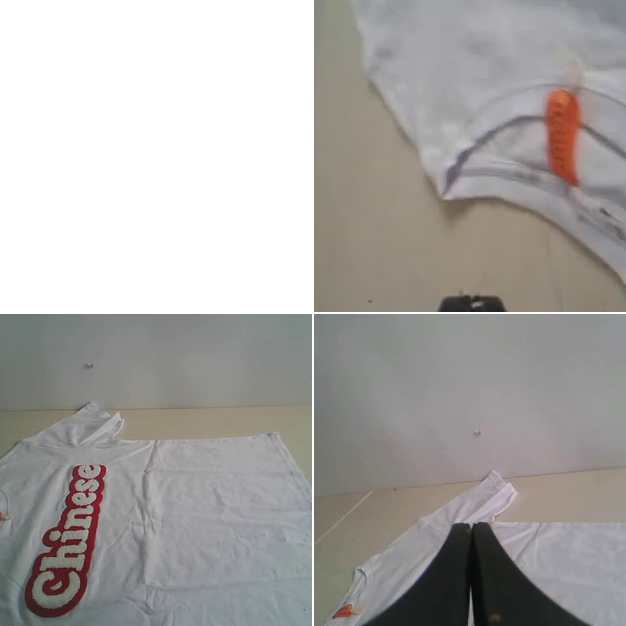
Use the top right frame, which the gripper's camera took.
Width across the tag at (560, 139), please.
=> 0.6 inches
real length of the tag at (560, 139)?
1) 1.0 inches 2) 1.9 inches
=> 2
What's the camera's distance to the tag at (560, 139)?
1) 10.3 inches 2) 2.7 inches 3) 5.3 inches 4) 1.4 inches
=> 1
